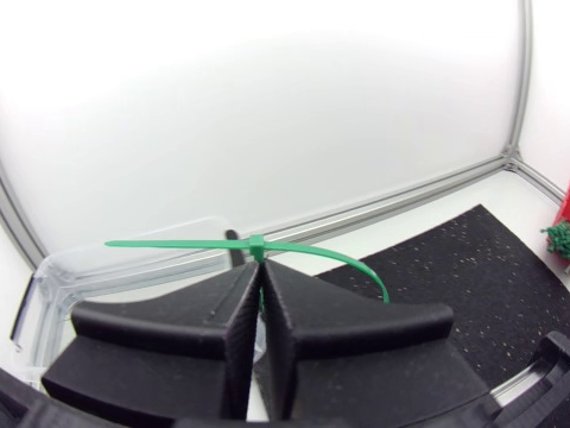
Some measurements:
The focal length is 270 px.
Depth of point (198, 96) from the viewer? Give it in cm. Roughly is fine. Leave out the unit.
34
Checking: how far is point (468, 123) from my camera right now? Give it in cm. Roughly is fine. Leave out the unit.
57
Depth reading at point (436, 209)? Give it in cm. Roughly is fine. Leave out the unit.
57
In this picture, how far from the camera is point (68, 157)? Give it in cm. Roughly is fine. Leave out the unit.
31
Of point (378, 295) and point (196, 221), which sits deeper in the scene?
point (196, 221)
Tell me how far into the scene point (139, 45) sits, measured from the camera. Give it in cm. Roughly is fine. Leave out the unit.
27
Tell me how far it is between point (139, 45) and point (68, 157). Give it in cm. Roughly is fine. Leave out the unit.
21
